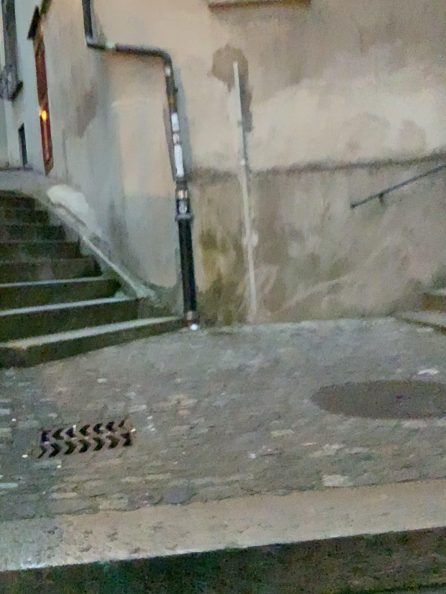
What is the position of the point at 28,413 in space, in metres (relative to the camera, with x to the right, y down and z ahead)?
(-0.88, 0.53, 2.96)

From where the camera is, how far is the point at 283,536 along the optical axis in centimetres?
159

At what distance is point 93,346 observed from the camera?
4.38m

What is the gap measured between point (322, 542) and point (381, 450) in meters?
0.58

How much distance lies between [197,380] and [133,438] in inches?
34.9

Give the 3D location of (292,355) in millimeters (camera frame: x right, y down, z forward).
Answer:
(397, 335, 3762)

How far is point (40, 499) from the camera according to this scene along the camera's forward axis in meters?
1.89

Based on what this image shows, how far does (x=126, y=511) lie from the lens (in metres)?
1.75

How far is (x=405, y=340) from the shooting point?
3930 mm

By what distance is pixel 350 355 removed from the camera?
3638mm

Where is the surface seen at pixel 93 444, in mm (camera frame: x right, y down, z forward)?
(-480, 543, 2425)

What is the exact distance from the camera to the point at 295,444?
7.30 feet

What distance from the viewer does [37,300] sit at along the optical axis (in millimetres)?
4714

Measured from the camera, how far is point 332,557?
1.60 meters

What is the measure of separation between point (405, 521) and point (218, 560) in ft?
1.52
